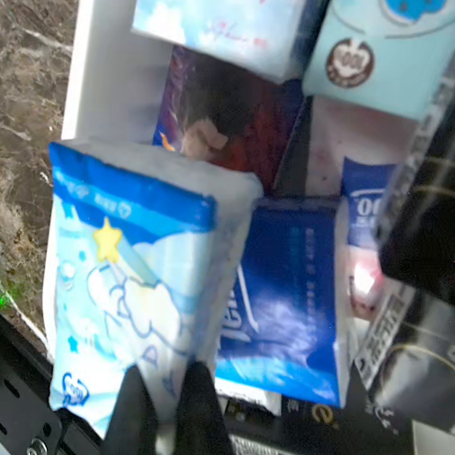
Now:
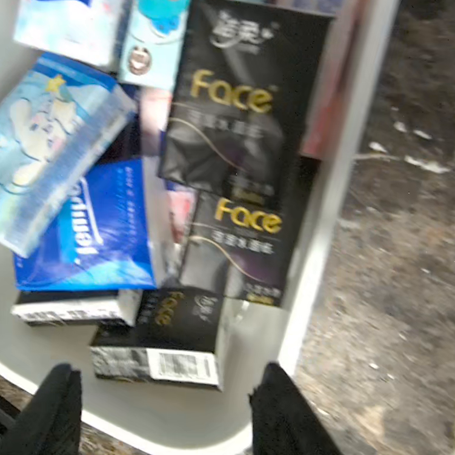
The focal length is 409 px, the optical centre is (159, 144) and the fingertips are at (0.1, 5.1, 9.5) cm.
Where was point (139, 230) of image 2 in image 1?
[322, 325]
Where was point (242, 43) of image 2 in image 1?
out of view
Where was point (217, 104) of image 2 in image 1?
out of view
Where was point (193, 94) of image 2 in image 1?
out of view
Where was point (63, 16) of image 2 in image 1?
out of view
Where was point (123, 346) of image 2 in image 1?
[267, 443]
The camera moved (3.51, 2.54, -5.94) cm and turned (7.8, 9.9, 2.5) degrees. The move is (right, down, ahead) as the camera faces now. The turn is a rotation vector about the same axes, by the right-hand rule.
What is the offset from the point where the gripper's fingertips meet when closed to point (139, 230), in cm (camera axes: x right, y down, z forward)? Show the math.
Same point in image 1: (322, 325)
Lens distortion: small
Without the rotation = (322, 325) rotated by (-7.8, -9.9, -2.5) degrees = (262, 378)
Shift in y = 378 − 230 = 148 px
Pixels from centre = 378 − 144 = 234 px
Depth = (focal length × move down − pixels from centre × move ahead) / shift = (409 × 2.54 − 234 × (-5.94)) / 148 = (1038.86 − (-1389.96)) / 148 = 2428.82 / 148 = 16.4 cm
Right of the camera ≈ -0.8 cm
Down from the camera ≈ 3.2 cm
Offset = (right, down, depth) − fingertips = (-0.8, 3.2, 16.4) − (0.1, 5.1, 9.5) = (-0.9, -1.9, 6.9) cm
If I closed now, would that point be between the fingertips? no
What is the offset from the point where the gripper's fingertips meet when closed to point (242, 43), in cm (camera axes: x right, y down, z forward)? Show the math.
Same point in image 1: out of view, so can't triangulate
Estimated depth ≈ 13.4 cm
Right of the camera ≈ 2.7 cm
Down from the camera ≈ -3.1 cm
Offset = (right, down, depth) − fingertips = (2.7, -3.1, 13.4) − (0.1, 5.1, 9.5) = (2.6, -8.2, 3.9) cm
If I closed now, would that point be between the fingertips? no
